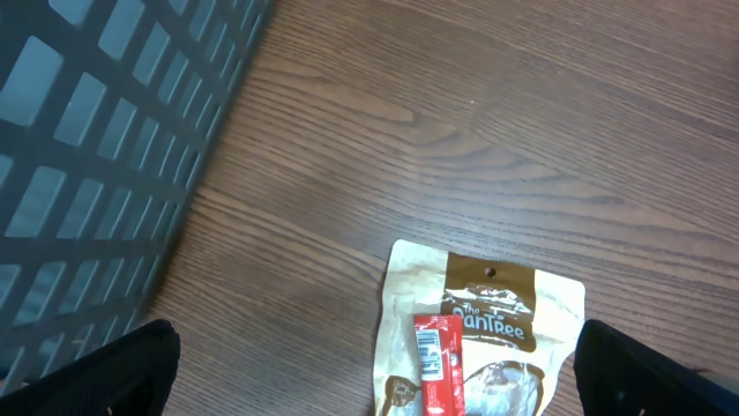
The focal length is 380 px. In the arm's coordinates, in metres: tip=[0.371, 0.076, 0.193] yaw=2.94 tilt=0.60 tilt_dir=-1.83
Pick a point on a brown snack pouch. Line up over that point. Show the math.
Brown snack pouch: pixel (485, 312)
Going straight down, the gripper lands at: (359, 290)
Gap right in the picture: about 0.092 m
Gap up in the picture: about -0.014 m
Picture right, in the arm's axes = (cos(yaw), sin(yaw)) = (cos(2.94), sin(2.94)) = (-0.980, 0.200)
Picture up, in the arm's axes = (-sin(yaw), cos(yaw)) = (-0.200, -0.980)
Move = gap right * picture right + gap up * picture up = 0.092 * (-0.980, 0.200) + (-0.014) * (-0.200, -0.980) = (-0.087, 0.032) m
Target = tip + move = (0.371, 0.076) + (-0.087, 0.032) = (0.284, 0.108) m
Distance to move = sqrt((-0.087)^2 + 0.032^2) = 0.093 m
Lined up to begin with (within 0.02 m)? 0.093 >= 0.02, so no
